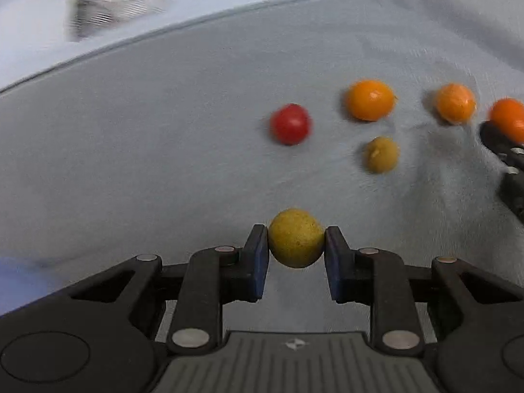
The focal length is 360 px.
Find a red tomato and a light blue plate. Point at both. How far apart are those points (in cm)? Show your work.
Red tomato: pixel (290, 122), depth ≈ 26.6 cm
Light blue plate: pixel (5, 285), depth ≈ 18.0 cm
Gap across the image ≈ 23.9 cm
Depth gap = 26.6 - 18.0 = 8.6 cm
Straight-line distance = √(gap across the image² + depth gap²) = √(23.9² + 8.6²) = 25.4 cm
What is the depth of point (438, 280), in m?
0.086
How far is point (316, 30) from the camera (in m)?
0.342
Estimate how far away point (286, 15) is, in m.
0.350
